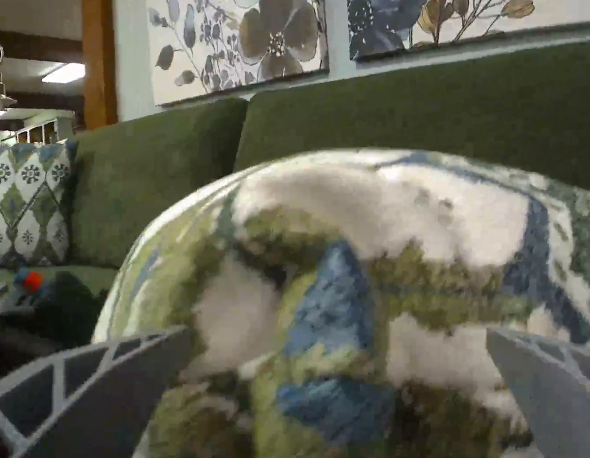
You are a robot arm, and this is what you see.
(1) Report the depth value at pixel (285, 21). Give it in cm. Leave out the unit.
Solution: 126.5
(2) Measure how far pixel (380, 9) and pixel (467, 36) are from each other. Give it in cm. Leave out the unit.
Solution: 25.1
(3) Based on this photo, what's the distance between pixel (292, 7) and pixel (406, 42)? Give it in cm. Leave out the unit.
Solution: 39.6
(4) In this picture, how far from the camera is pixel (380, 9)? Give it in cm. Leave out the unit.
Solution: 107.3
